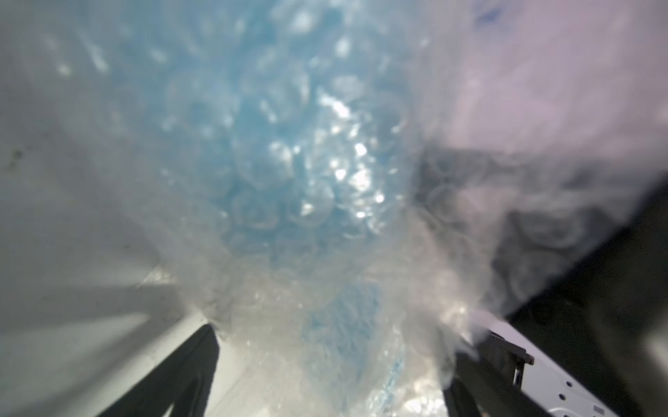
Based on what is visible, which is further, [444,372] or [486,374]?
[444,372]

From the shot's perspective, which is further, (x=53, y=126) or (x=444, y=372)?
(x=444, y=372)

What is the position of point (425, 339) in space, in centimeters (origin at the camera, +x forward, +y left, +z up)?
(11.8, -4.8, -6.4)

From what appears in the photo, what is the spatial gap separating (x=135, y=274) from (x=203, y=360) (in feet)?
0.128

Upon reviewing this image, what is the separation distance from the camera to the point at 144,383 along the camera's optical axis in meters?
0.066

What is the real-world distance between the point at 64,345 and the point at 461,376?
0.425 ft

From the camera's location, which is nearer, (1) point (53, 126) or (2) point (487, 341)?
(1) point (53, 126)

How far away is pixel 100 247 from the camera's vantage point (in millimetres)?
78

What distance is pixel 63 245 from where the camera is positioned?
0.235ft

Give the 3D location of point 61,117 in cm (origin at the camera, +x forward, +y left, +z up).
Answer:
(6.7, 7.7, 2.4)

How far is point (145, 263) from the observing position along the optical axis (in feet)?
0.292

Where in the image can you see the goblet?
(282,162)

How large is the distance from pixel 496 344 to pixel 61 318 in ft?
1.484

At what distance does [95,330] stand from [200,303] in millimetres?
35

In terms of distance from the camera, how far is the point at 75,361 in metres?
0.078

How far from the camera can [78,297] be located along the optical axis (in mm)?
76

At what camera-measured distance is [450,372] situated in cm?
8.4

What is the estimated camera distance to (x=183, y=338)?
10.5 centimetres
